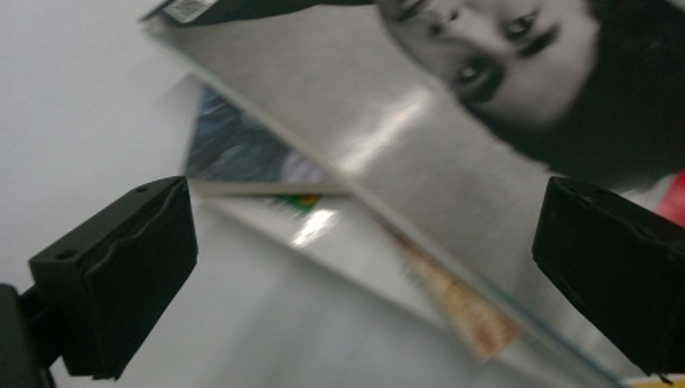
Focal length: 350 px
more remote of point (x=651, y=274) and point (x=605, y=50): point (x=605, y=50)
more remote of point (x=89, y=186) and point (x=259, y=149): point (x=89, y=186)
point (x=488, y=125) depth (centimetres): 13.1
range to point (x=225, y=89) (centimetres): 14.4
